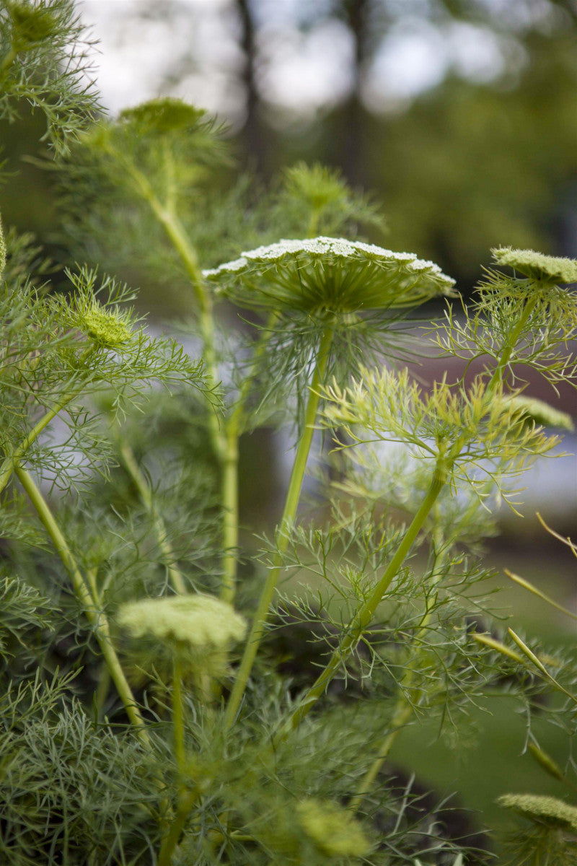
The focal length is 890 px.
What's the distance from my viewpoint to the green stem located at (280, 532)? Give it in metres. Close to 0.399 metres.
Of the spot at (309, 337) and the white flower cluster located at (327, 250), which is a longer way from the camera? The spot at (309, 337), by depth.
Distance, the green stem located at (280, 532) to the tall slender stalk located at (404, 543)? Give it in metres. I get 0.062 metres.
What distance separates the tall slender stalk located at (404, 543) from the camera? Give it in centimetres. It's about 36.5 centimetres away.
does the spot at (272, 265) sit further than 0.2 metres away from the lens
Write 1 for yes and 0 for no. 1
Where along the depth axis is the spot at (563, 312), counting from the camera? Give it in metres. It's 0.376 metres away.
